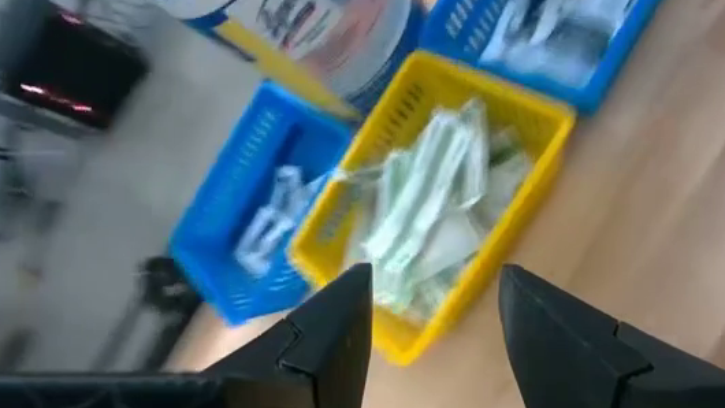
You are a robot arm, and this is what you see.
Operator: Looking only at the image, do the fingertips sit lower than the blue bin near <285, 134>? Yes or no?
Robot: Yes.
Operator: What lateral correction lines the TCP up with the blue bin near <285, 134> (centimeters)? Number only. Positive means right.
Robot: -10.4
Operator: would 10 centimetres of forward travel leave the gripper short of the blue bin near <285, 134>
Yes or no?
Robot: Yes.
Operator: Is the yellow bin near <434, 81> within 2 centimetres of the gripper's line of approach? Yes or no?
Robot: No.
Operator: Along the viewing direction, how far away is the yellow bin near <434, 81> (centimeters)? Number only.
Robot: 27.9
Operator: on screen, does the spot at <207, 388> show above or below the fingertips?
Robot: Below.
